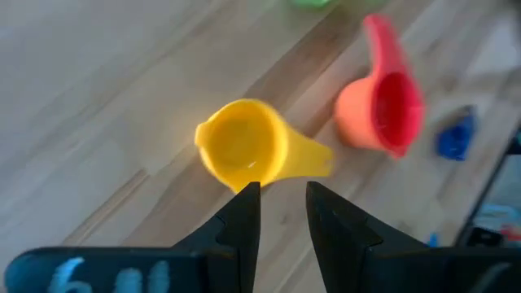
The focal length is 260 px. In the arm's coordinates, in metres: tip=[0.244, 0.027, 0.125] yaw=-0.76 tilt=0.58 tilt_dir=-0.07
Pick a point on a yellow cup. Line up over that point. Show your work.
Yellow cup: pixel (254, 150)
Where the gripper would land: (213, 174)
Gap right in the picture: about 0.044 m
Gap up in the picture: about 0.019 m
Picture right, in the arm's axes = (cos(yaw), sin(yaw)) = (cos(-0.76), sin(-0.76)) = (0.725, -0.689)
Picture up, in the arm's axes = (-sin(yaw), cos(yaw)) = (0.689, 0.725)
Move = gap right * picture right + gap up * picture up = 0.044 * (0.725, -0.689) + 0.019 * (0.689, 0.725) = (0.045, -0.017) m
Target = tip + move = (0.244, 0.027) + (0.045, -0.017) = (0.289, 0.010) m
Distance to move = sqrt(0.045^2 + (-0.017)^2) = 0.048 m
Lined up already (within 0.02 m)? 0.048 >= 0.02, so no
